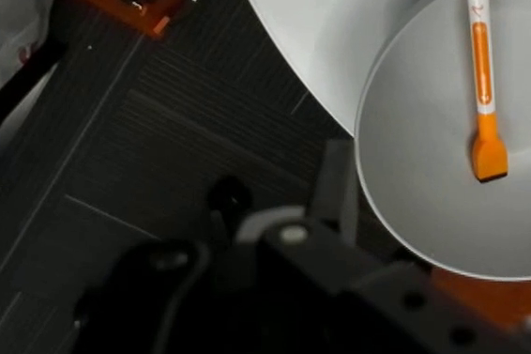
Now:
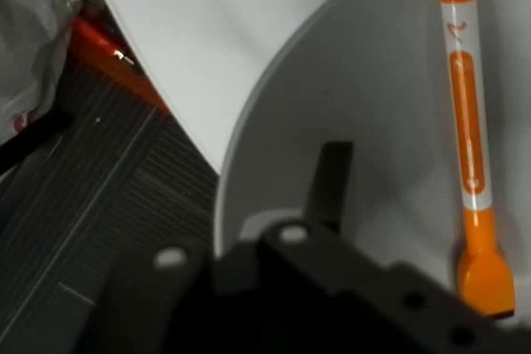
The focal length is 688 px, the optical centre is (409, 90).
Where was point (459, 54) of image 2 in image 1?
[478, 24]
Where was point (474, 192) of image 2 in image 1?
[485, 103]
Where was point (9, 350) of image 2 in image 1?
[23, 257]
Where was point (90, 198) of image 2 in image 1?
[88, 119]
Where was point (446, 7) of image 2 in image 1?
out of view
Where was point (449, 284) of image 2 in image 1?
[471, 157]
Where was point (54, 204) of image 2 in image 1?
[55, 125]
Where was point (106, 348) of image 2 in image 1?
on the gripper
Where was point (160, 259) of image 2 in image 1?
on the gripper
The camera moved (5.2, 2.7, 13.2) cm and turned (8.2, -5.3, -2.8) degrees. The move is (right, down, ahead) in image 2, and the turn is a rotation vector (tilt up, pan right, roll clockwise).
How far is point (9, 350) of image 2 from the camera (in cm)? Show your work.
Same point in image 1: (23, 257)
Lens distortion: small
With the camera's turn undone = (23, 257) rotated by (-8.2, 5.3, 2.8) degrees = (78, 337)
Parallax in x = 78 - 9 = 69 px
Pixels from centre = 78 - 409 = -331 px
Depth = (focal length * move right - pixels from centre * move ahead) / parallax = (688 * 5.2 - (-331) * 13.2) / 69 = (3577.6 - (-4369.2)) / 69 = 7946.8 / 69 = 115.2 cm
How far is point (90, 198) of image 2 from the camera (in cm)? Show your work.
Same point in image 1: (88, 119)
Lens distortion: small
With the camera's turn undone = (88, 119) rotated by (-8.2, 5.3, 2.8) degrees = (155, 202)
Parallax in x = 155 - 90 = 65 px
Pixels from centre = 155 - 409 = -254 px
Depth = (focal length * move right - pixels from centre * move ahead) / parallax = (688 * 5.2 - (-254) * 13.2) / 65 = (3577.6 - (-3352.8)) / 65 = 6930.4 / 65 = 106.6 cm
